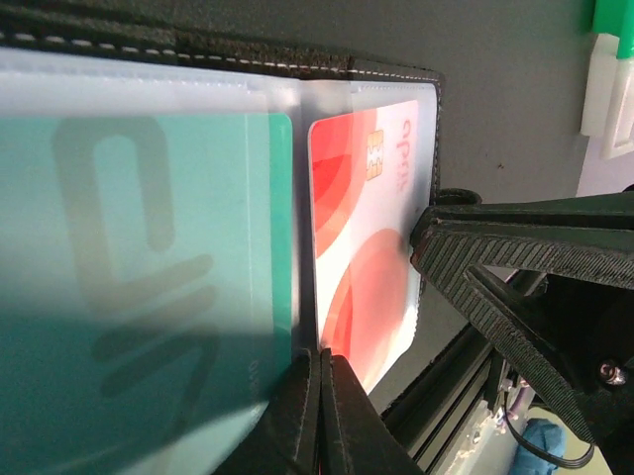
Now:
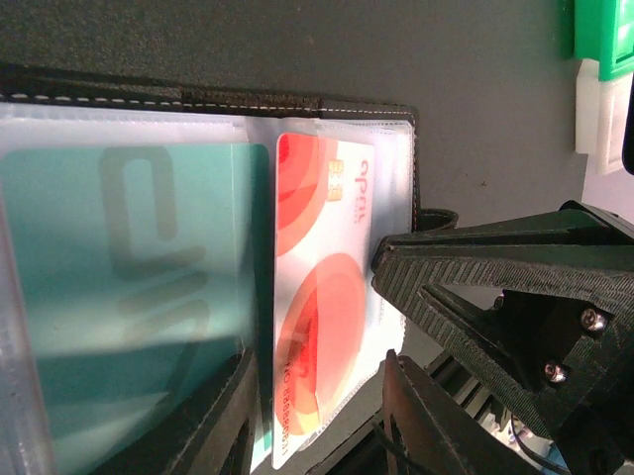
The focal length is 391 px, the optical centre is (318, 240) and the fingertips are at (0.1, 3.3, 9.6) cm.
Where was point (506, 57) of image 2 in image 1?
[532, 25]
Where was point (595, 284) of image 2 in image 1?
out of view
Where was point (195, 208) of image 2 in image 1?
[200, 203]
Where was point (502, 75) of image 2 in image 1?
[526, 45]
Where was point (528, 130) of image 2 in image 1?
[543, 108]
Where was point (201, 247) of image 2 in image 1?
[209, 255]
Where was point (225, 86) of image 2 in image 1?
[234, 33]
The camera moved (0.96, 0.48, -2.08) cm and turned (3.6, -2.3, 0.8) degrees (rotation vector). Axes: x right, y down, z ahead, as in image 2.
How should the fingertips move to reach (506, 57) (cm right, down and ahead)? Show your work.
In image 1: (532, 25)
Lens distortion: small
Without the rotation = (532, 25) rotated by (-3.6, 2.3, -0.8) degrees = (543, 49)
Parallax in x = 543 − 506 = 37 px
Pixels from centre = 543 − 318 = 225 px
Depth = (focal length × move right − pixels from centre × move ahead) ÷ parallax = (391 × 0.96 − 225 × (-2.08)) ÷ 37 = (375.36 − (-468)) ÷ 37 = 843.36 ÷ 37 = 22.8 cm
Right of the camera ≈ 11.2 cm
Down from the camera ≈ -10.8 cm
From the fingertips = (right, down, depth) − fingertips = (11.2, -10.8, 22.8) − (0.1, 3.3, 9.6) = (11.1, -14.1, 13.2) cm
Between the fingers? no
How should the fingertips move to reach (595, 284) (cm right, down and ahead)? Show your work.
In image 1: out of view, so can't triangulate
Depth by eye ≈ 10.6 cm
Right of the camera ≈ 7.7 cm
Down from the camera ≈ 1.2 cm
From the fingertips = (right, down, depth) − fingertips = (7.7, 1.2, 10.6) − (0.1, 3.3, 9.6) = (7.6, -2.1, 1.0) cm
Between the fingers? no
